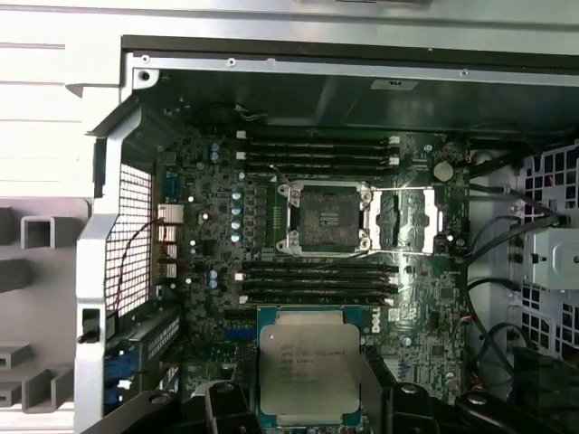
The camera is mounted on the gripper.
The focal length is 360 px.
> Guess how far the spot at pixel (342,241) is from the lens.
0.356 meters
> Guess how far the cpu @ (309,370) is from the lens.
0.151 meters
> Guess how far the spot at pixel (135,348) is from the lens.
0.244 meters
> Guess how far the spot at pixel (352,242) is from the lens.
0.356 meters
